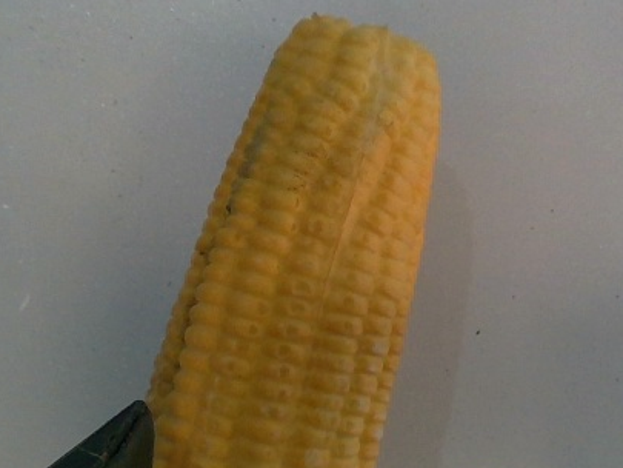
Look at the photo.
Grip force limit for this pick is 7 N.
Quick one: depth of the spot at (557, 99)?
15.9 cm
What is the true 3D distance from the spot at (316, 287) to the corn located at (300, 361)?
1.3 cm
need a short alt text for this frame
A yellow ear of corn lying on a plain pale grey surface, seen close up.
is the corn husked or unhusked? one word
Husked
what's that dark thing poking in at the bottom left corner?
It looks like the tip of a dark gripper finger.
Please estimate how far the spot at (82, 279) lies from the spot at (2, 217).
2.8 cm
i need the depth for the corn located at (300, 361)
10.7 cm
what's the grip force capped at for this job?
7 N
